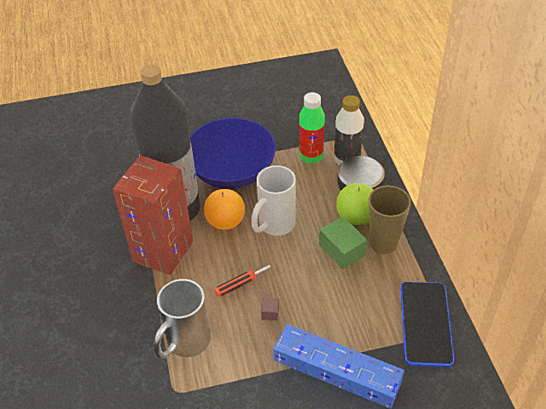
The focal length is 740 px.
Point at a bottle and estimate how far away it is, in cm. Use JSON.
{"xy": [311, 129], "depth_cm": 134.9}
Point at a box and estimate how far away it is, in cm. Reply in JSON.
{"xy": [154, 214], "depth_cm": 112.9}
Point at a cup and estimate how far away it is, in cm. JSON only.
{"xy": [386, 225], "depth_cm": 119.6}
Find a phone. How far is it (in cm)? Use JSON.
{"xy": [426, 325], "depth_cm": 115.8}
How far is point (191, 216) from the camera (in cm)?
132.0
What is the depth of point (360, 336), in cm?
115.8
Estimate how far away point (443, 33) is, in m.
3.14
